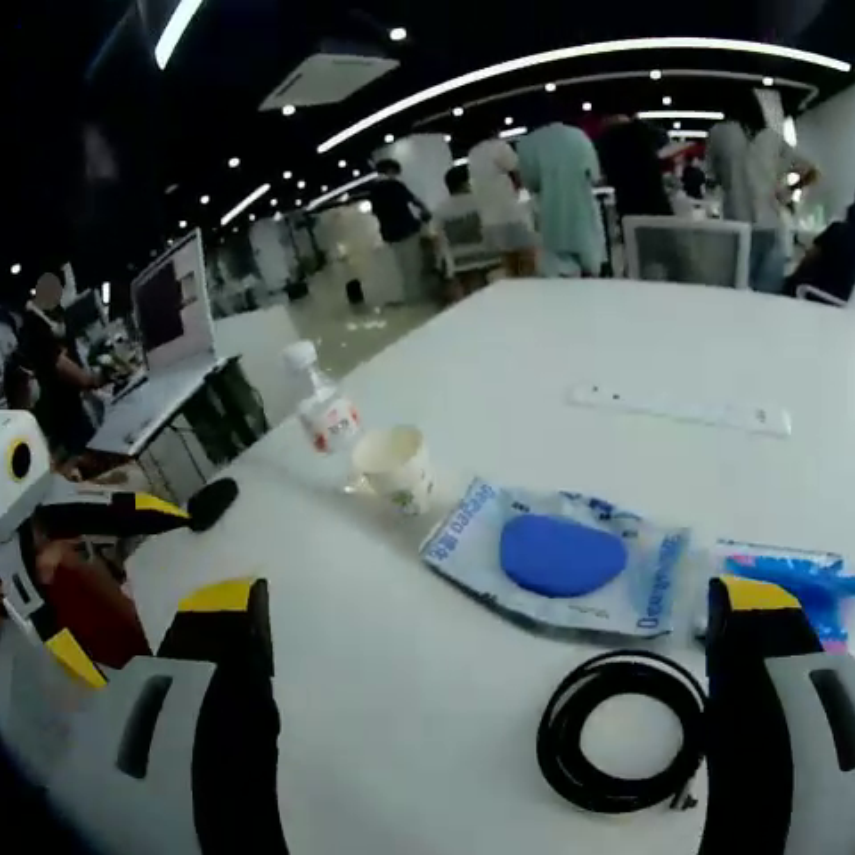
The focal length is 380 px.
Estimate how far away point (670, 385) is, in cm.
47.3
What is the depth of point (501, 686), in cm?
20.9
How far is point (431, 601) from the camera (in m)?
0.279
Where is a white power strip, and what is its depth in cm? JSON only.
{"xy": [745, 417], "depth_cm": 38.3}
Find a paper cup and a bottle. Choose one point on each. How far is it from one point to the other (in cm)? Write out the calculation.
Paper cup: pixel (399, 444), depth ≈ 35.6 cm
Bottle: pixel (328, 417), depth ≈ 35.6 cm
Gap in the image plane ≈ 7.9 cm
Depth gap = 35.6 − 35.6 = 0.0 cm
Straight-line distance = √(gap in the image plane² + depth gap²) = √(7.9² + 0.0²) = 7.9 cm
